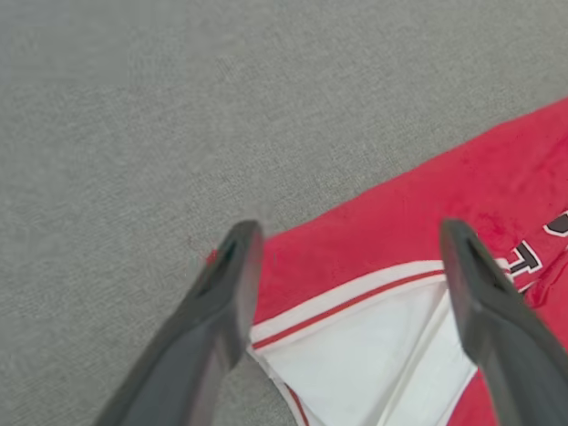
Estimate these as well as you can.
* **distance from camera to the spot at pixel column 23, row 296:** 0.279 metres.
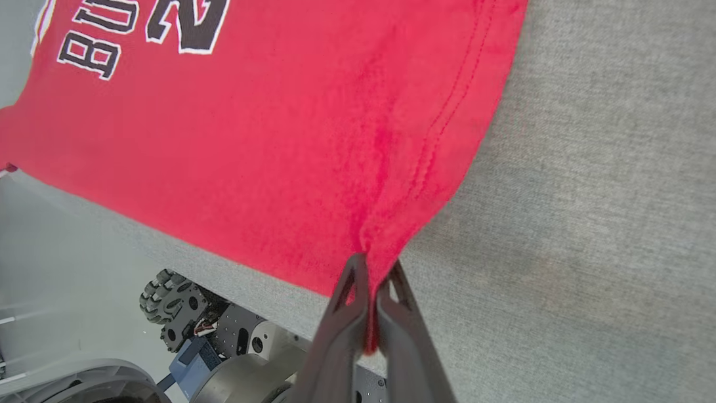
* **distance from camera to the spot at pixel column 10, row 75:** 0.452 metres.
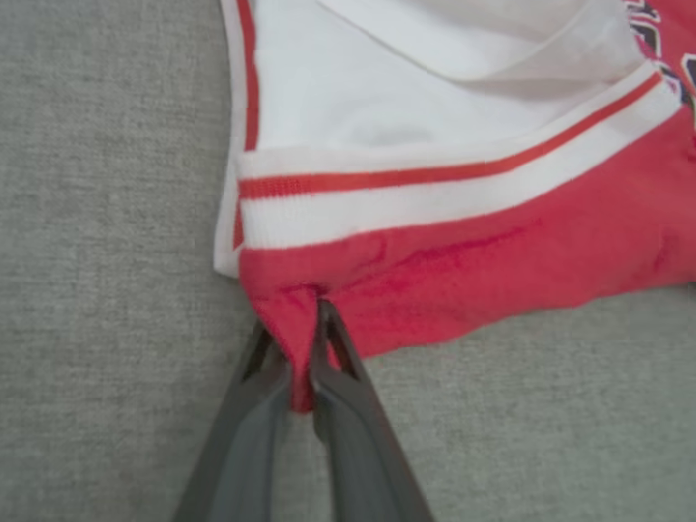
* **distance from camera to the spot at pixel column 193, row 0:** 0.120 metres.
